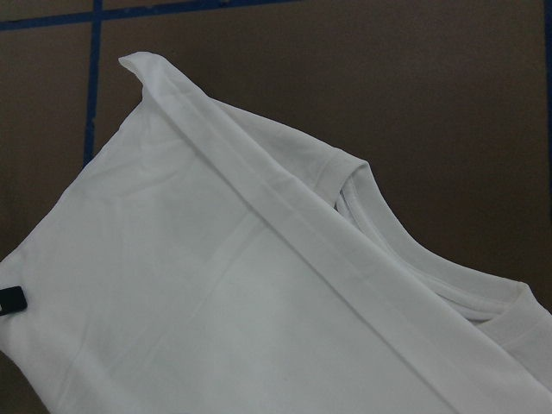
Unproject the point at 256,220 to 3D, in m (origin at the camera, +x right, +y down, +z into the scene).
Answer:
(-0.017, 0.012, 0.329)

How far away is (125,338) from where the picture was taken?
34.1cm

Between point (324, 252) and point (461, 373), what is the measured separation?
0.132 metres

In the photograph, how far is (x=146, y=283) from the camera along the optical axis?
34.3 cm

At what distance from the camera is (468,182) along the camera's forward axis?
1.001 ft

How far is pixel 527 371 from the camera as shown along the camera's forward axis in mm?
285

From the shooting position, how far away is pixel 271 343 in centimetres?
32.0

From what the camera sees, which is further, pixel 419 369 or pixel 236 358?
pixel 236 358

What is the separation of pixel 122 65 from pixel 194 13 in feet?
0.267

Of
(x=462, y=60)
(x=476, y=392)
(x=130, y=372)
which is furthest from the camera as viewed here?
(x=130, y=372)

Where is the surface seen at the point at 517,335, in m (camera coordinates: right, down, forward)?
(0.173, 0.094, 0.287)

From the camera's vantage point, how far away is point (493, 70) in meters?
0.308

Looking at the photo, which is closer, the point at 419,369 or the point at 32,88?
the point at 419,369

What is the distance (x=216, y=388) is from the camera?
0.324 metres

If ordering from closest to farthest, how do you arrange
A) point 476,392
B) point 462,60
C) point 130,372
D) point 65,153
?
point 476,392, point 462,60, point 130,372, point 65,153

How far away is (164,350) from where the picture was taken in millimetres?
334

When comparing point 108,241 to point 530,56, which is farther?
point 108,241

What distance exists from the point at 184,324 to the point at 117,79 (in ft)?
0.753

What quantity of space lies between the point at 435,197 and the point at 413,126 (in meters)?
0.059

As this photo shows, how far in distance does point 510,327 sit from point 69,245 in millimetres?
367

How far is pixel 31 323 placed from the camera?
14.01 inches

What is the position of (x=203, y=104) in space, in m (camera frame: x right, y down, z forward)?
(-0.063, -0.087, 0.345)

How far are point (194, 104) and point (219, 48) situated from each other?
0.180ft
